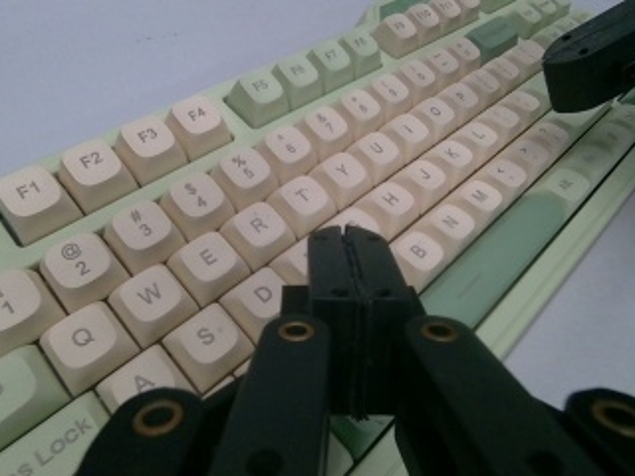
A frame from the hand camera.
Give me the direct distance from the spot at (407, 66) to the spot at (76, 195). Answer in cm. 14.2 centimeters
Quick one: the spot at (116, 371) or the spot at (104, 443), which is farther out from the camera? the spot at (116, 371)
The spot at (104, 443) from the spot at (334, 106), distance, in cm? 14.3 centimeters
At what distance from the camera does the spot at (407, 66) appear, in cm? 18.9 centimeters
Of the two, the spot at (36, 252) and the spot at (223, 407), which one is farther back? the spot at (36, 252)
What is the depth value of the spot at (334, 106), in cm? 16.9 centimeters
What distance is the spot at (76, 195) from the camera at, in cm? 12.5 centimeters
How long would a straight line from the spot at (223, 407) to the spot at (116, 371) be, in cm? 5.4 centimeters
